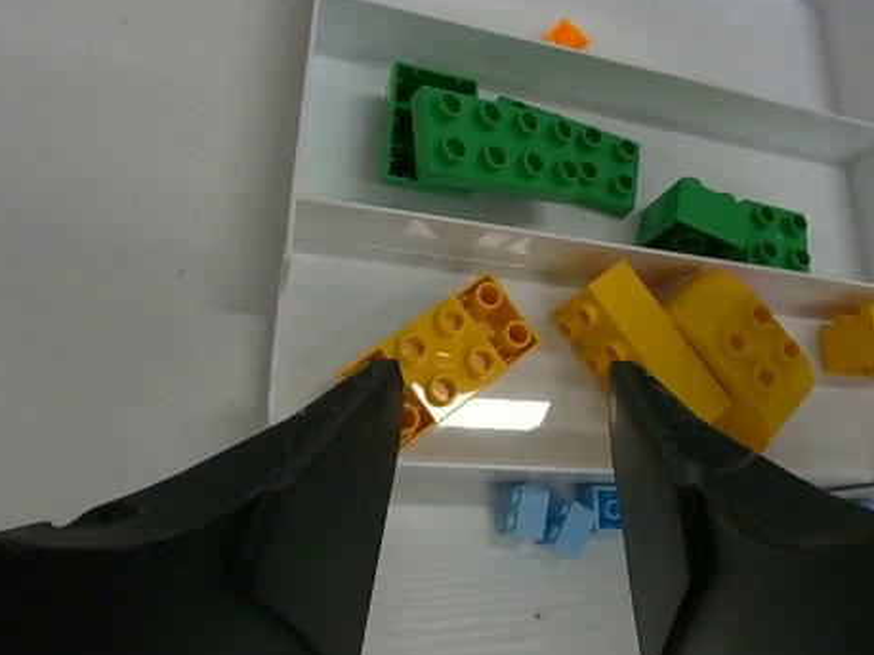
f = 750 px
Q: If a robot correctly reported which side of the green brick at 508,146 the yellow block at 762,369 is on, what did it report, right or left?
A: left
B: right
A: B
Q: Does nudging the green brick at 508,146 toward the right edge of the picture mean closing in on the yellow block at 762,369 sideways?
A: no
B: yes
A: B
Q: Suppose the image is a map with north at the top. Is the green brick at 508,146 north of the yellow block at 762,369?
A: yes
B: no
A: A
